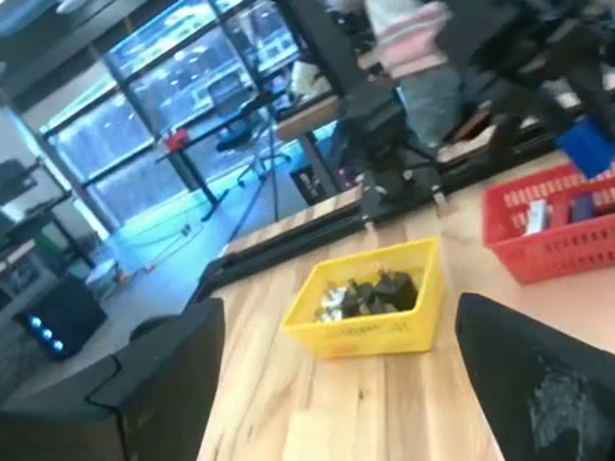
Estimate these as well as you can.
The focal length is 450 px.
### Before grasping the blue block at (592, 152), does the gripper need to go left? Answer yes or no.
no

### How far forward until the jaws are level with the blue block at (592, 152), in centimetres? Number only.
21.2

